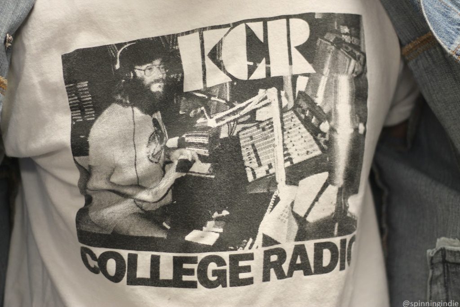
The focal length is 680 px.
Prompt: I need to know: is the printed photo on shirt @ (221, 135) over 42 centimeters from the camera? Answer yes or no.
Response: Yes

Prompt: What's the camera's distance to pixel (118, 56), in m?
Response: 0.639 meters

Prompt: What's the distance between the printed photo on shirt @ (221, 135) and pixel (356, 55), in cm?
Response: 15.5 centimeters

